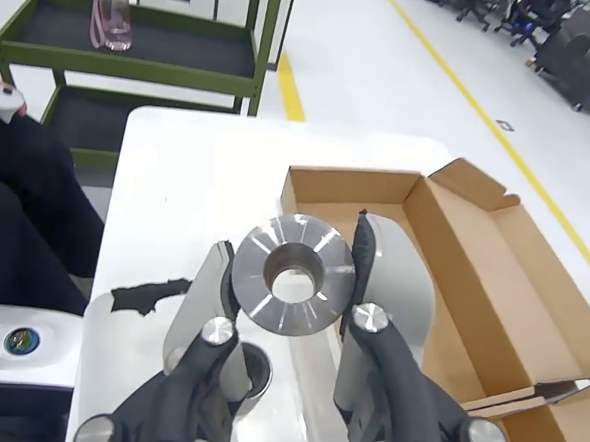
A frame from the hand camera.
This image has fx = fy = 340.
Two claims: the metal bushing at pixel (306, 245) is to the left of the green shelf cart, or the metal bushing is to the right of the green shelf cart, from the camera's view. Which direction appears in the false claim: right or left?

left

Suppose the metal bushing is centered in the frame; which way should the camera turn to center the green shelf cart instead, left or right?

left

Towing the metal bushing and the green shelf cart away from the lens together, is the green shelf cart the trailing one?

no

